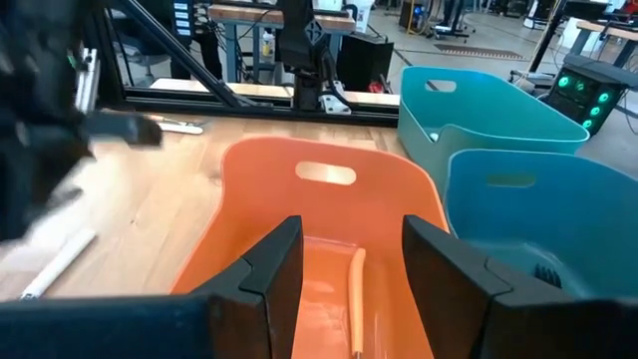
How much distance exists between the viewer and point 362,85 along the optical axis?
242.0 cm

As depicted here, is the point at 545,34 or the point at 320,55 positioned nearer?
the point at 320,55

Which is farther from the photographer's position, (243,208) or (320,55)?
(320,55)

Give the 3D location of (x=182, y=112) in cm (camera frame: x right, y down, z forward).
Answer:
(-24.5, -11.7, 59.1)

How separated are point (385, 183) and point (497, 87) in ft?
1.280

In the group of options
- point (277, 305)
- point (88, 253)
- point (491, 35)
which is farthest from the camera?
point (491, 35)

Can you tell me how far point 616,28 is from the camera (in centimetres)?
276.5

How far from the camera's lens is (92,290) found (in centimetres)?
28.9

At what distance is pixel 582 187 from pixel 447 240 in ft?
1.149

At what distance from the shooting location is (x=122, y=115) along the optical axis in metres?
0.221

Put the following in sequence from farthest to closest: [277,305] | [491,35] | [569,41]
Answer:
[491,35]
[569,41]
[277,305]

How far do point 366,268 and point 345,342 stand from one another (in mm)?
83

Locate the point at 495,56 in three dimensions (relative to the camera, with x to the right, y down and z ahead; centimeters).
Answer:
(232.2, -156.0, 418.5)

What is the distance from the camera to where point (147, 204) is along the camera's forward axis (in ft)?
1.280

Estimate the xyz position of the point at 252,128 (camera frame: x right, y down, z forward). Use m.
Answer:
(-0.115, -0.086, 0.578)

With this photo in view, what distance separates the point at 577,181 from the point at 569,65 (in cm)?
337.2

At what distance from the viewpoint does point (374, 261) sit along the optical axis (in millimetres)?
337

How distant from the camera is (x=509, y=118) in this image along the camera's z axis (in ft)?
1.756

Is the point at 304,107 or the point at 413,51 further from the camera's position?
the point at 413,51

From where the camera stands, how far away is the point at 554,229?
36.0 cm

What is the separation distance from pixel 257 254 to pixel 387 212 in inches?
10.12

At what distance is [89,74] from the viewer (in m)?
0.517

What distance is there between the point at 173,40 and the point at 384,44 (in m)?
2.115
